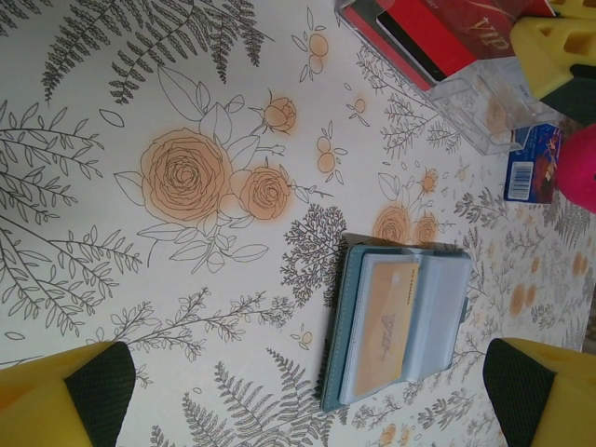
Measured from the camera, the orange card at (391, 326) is 24.4cm away.
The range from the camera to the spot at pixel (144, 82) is 14.0cm.
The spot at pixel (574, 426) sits 6.4cm from the camera.
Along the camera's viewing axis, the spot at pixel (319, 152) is 20.0cm out.
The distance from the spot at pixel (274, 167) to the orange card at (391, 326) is 13.7cm.
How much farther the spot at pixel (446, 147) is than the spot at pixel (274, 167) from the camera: 9.6cm.
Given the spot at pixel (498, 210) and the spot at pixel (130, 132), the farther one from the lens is the spot at pixel (498, 210).
